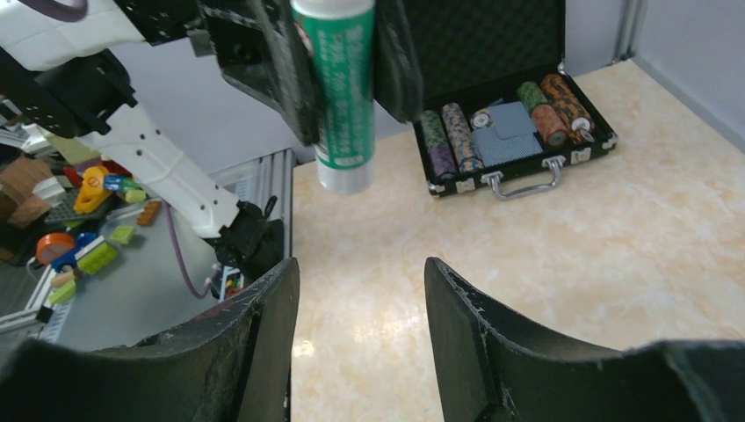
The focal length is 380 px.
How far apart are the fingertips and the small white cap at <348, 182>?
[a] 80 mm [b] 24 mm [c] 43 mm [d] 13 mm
c
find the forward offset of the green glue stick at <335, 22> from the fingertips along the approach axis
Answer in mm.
8 mm
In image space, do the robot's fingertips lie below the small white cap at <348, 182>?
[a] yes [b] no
a
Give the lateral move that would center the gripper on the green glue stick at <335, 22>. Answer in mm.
5 mm left
